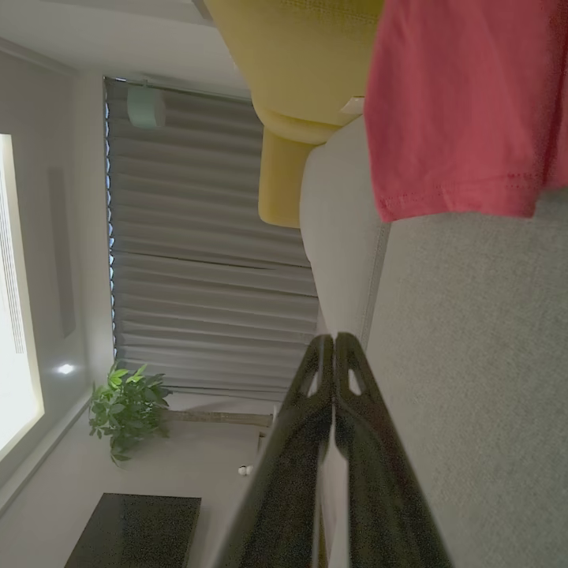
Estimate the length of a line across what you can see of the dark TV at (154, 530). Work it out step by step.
Actual size ≈ 71.4 cm
Edges: (84, 530), (193, 530)
Apparent size = 193 − 84 = 109 px
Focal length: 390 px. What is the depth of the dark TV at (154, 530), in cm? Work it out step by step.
Depth = focal length × actual size ÷ apparent size = 390 × 71.4 ÷ 109 = 255.5 cm
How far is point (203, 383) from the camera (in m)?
4.402
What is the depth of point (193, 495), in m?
3.096
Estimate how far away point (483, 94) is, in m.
0.180
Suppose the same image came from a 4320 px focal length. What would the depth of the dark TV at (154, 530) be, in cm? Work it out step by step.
Depth = focal length × actual size ÷ apparent size = 4320 × 71.4 ÷ 109 = 2829.8 cm
